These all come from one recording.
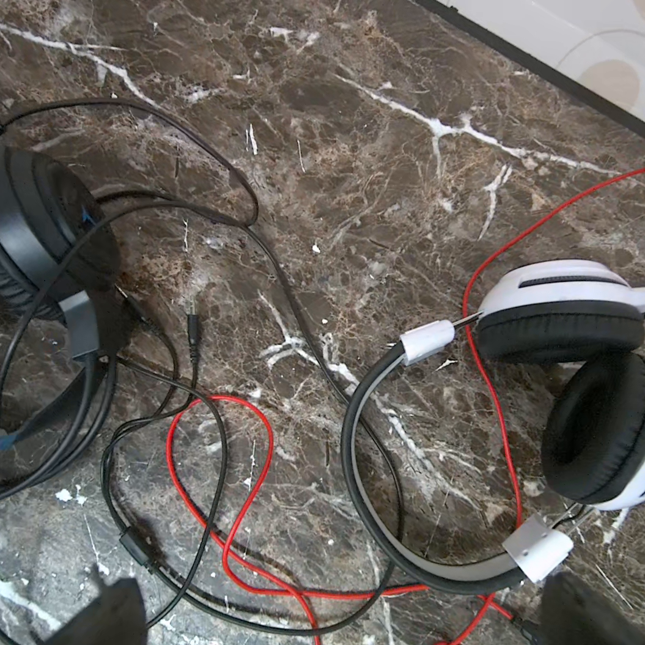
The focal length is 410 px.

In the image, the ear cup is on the right.
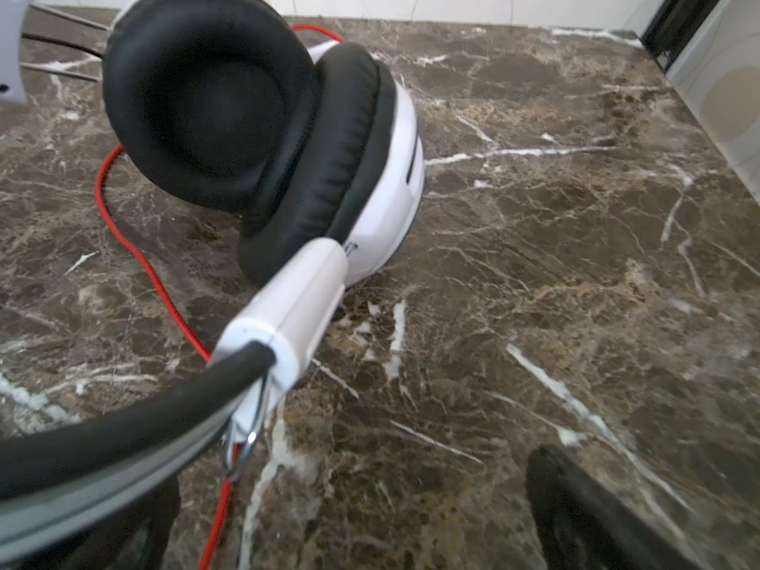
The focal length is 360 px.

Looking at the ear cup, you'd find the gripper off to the right in this shot.
